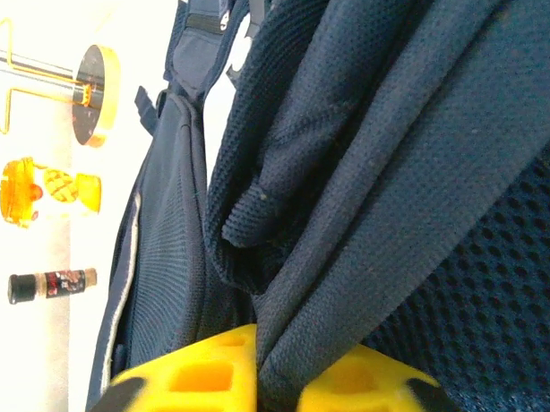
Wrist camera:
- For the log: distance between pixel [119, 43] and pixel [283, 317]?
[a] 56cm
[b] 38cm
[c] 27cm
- a
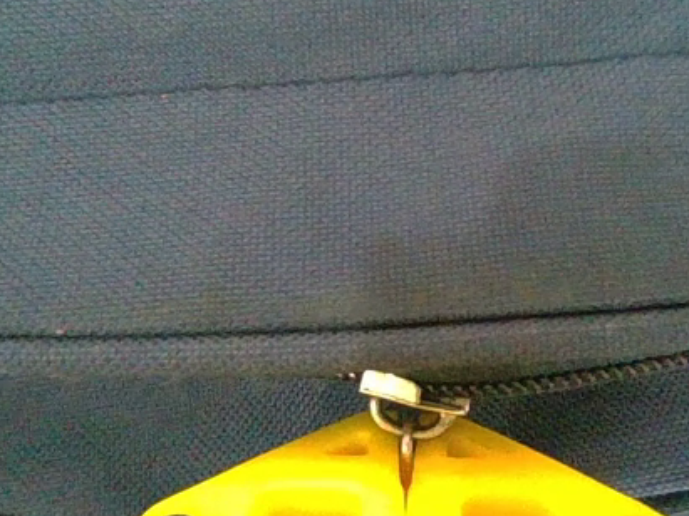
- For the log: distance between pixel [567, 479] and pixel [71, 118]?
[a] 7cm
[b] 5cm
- a
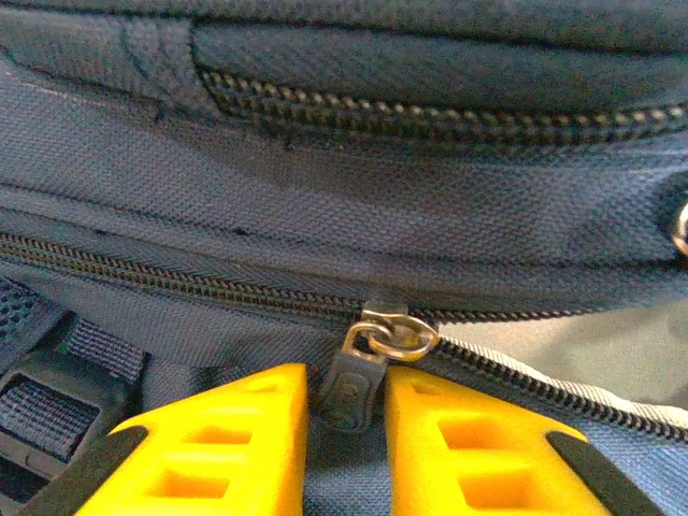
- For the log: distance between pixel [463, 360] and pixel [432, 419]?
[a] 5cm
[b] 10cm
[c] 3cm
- c
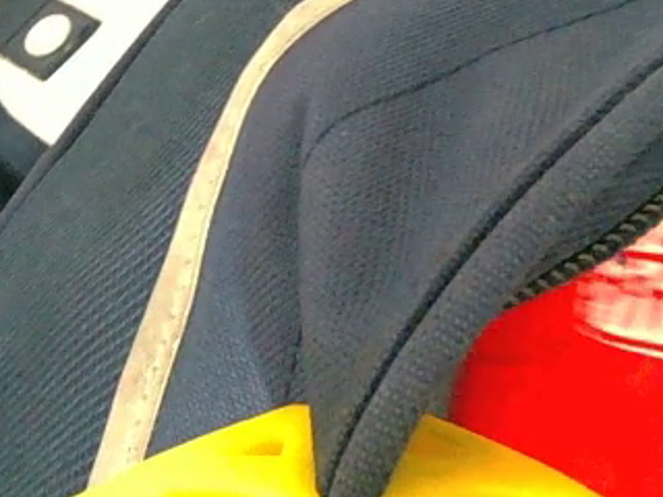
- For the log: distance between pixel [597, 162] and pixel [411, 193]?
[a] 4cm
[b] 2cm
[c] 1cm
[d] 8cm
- b
